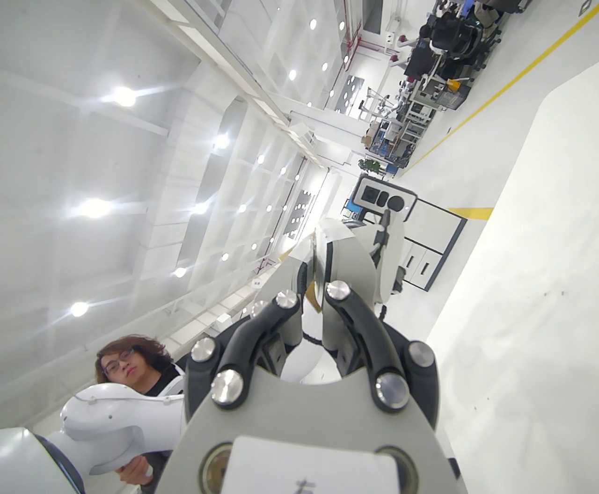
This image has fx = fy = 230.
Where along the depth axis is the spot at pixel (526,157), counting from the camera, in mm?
381 mm from the camera.
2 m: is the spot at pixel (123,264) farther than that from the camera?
Yes
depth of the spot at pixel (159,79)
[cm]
I'd estimate 299.1 cm.
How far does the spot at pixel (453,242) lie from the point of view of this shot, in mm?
Depth: 2070 mm.
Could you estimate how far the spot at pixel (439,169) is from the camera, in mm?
Looks like 3584 mm.
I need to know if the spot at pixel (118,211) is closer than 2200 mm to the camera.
No
